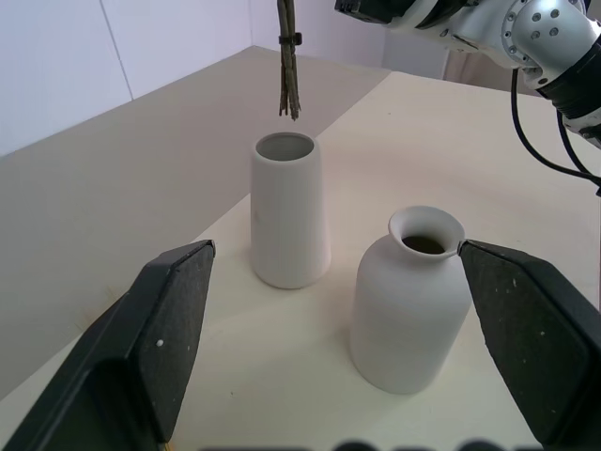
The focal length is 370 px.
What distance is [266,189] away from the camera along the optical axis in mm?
305

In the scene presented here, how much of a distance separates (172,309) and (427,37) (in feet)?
0.980

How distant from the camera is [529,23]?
0.832 ft

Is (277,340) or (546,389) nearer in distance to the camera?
(546,389)

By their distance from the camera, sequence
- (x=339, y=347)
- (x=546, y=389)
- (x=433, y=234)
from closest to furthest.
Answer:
(x=546, y=389) < (x=433, y=234) < (x=339, y=347)

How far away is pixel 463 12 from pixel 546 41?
0.061 meters

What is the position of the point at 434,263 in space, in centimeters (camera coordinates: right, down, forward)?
(8.1, 2.2, 22.4)

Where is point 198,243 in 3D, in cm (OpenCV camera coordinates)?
(-2.7, 0.4, 9.6)

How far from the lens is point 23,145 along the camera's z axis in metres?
0.596

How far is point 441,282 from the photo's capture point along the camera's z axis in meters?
0.228

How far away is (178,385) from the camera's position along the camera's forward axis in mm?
75

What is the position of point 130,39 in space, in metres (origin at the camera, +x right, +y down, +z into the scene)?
(-0.329, -0.364, 0.700)

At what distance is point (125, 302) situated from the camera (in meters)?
0.067

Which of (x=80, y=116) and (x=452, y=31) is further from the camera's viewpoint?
(x=80, y=116)

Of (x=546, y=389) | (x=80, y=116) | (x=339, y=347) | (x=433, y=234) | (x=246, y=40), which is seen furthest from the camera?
(x=246, y=40)

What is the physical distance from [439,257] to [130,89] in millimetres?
732

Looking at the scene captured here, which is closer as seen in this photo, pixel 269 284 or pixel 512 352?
pixel 512 352

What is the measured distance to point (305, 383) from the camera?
29.4 cm

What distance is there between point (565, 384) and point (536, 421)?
0.043ft

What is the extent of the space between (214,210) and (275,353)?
218 millimetres

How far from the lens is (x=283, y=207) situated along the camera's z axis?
316 mm

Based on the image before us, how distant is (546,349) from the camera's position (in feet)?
0.223

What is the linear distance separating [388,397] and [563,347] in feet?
0.814
